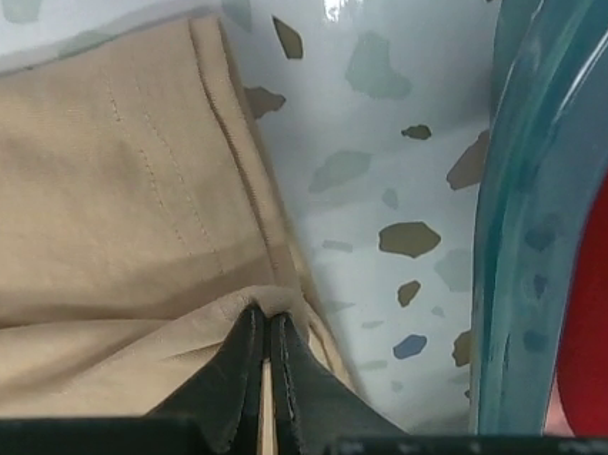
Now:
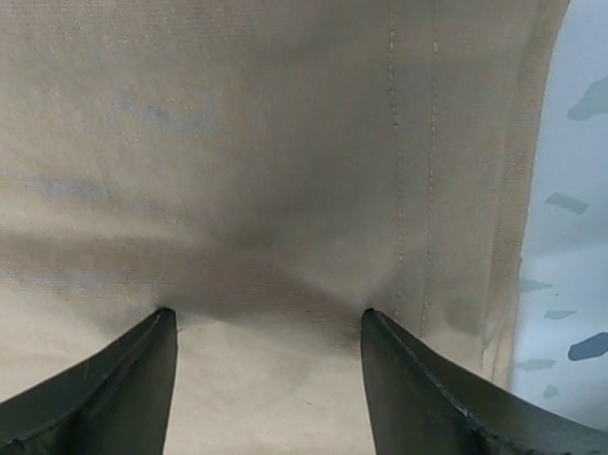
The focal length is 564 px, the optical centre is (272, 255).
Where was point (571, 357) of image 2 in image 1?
[397, 356]
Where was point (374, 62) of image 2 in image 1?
[166, 175]
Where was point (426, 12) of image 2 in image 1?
[186, 145]
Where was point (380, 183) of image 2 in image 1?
[196, 248]
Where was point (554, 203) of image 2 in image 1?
[328, 247]
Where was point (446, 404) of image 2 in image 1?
on the gripper
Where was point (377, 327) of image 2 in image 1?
on the gripper
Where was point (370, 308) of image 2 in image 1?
moved
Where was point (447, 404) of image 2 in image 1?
on the gripper
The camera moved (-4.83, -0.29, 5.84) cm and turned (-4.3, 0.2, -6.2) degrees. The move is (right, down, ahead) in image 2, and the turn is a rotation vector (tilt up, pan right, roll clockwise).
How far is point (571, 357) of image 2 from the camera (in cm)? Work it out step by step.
In image 1: (397, 356)
Lens distortion: small
Corrected for the turn = (397, 356) rotated by (4.3, -0.2, 6.2) degrees = (384, 325)
Parallax in x = 384 − 571 = -187 px
Pixels from centre = 384 − 272 = 112 px
Depth = (focal length × move right − pixels from centre × move ahead) ÷ parallax = (564 × (-4.83) − 112 × 5.84) ÷ (-187) = (-2724.12 − 654.08) ÷ (-187) = -3378.2 ÷ (-187) = 18.1 cm
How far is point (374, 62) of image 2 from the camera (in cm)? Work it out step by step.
In image 1: (166, 175)
Lens distortion: small
Corrected for the turn = (166, 175) rotated by (4.3, -0.2, 6.2) degrees = (174, 120)
Parallax in x = 174 − 374 = -200 px
Pixels from centre = 174 − 272 = -98 px
Depth = (focal length × move right − pixels from centre × move ahead) ÷ parallax = (564 × (-4.83) − (-98) × 5.84) ÷ (-200) = (-2724.12 − (-572.32)) ÷ (-200) = -2151.8 ÷ (-200) = 10.8 cm
